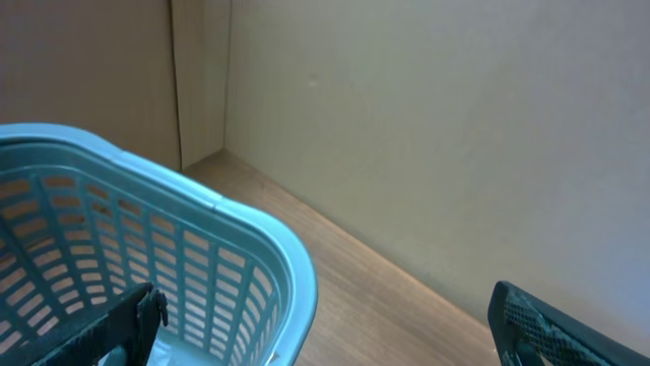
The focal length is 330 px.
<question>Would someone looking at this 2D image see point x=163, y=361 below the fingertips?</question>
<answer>Yes.</answer>
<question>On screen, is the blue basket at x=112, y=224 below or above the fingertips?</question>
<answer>Above.</answer>
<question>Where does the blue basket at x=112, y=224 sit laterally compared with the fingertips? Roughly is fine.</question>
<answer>Left 21 centimeters.</answer>
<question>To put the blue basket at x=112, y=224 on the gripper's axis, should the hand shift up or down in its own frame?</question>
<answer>Down.</answer>
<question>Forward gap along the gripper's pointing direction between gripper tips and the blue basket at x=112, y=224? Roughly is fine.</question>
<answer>About 20 centimeters.</answer>
